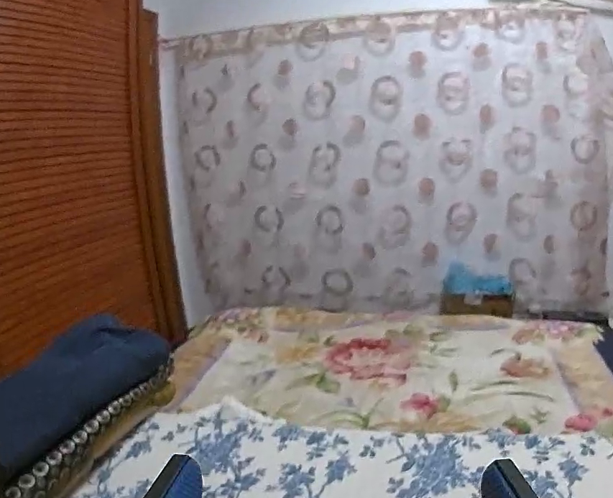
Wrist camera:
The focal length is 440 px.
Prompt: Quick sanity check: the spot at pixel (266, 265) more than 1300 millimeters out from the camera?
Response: yes

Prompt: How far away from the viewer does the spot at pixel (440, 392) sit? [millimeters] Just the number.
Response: 999

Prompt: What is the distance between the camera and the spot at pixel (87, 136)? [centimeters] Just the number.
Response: 113.7

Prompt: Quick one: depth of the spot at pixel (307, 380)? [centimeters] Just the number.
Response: 112.9

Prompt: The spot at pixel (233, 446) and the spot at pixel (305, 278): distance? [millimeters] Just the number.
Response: 1883

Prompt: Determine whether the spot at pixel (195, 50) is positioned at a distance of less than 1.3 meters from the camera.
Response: no

